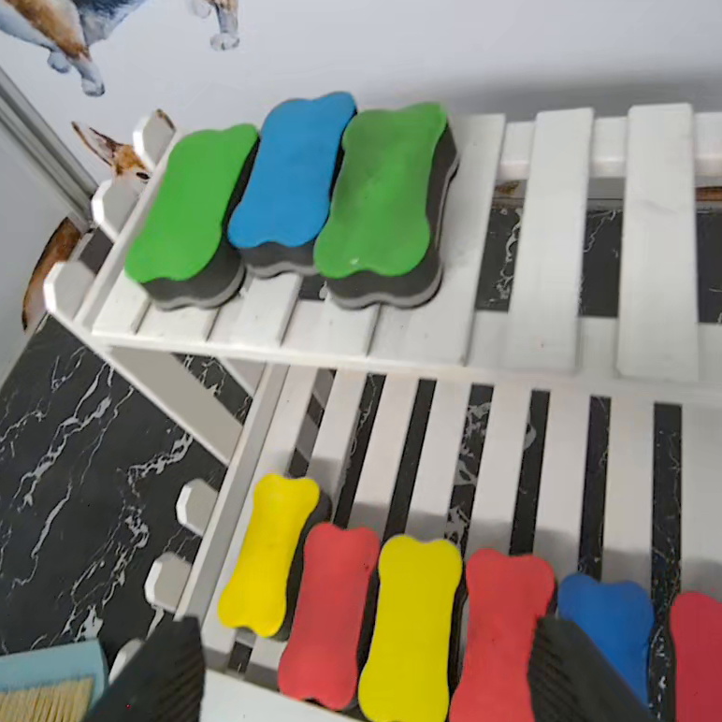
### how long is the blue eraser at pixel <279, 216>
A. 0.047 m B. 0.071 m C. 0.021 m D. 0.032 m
B

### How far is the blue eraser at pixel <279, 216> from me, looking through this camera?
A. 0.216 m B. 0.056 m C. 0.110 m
A

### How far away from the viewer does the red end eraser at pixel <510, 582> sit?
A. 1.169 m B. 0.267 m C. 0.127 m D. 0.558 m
B

